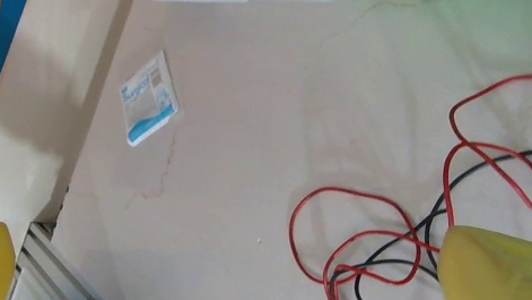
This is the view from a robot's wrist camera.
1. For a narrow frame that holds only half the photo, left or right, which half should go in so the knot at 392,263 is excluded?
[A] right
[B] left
[B]
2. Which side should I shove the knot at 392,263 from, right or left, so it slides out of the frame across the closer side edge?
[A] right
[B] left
[B]
